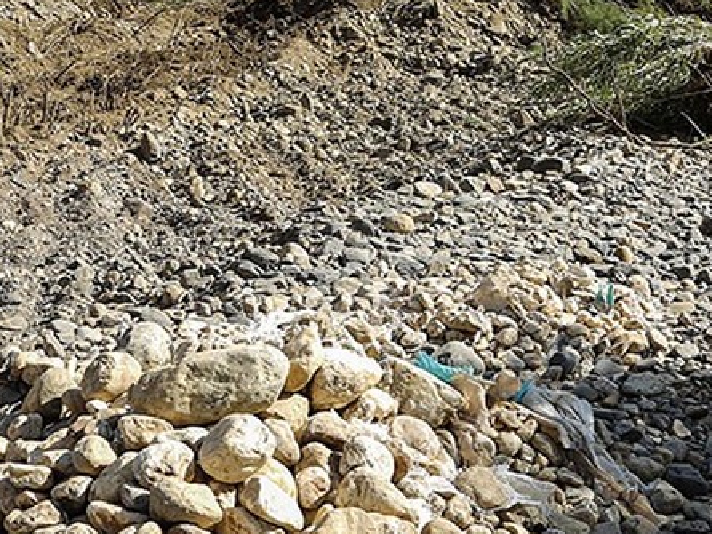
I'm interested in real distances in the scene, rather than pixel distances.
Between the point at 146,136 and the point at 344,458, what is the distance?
4434 millimetres

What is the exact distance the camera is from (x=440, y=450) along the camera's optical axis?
10.5 feet

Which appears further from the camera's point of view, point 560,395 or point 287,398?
point 560,395

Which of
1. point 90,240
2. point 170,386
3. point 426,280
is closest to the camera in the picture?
point 170,386

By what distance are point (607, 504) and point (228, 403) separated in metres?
1.09

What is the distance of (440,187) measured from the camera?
595 centimetres

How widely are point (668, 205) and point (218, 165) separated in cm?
268

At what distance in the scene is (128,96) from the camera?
7758 mm

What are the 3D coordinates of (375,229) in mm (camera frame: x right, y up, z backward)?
(87, 174, -5198)

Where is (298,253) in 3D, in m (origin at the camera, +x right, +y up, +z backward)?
(-0.24, 0.06, -4.83)

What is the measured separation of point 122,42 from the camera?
9.49 meters

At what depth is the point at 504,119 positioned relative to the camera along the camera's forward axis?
26.3 feet

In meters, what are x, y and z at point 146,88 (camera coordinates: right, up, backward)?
(-1.46, 1.25, -7.93)

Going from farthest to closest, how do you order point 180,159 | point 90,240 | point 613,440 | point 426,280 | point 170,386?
point 180,159 > point 90,240 > point 426,280 > point 613,440 > point 170,386

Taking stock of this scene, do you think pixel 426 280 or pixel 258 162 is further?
pixel 258 162

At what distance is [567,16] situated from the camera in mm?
10418

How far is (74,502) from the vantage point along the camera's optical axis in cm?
282

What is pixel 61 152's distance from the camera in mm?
6801

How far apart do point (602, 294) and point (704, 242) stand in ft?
3.44

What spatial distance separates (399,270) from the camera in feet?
15.2

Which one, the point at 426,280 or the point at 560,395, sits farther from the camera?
the point at 426,280

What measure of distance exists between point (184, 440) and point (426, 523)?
2.08 feet

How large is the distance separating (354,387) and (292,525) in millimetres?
528
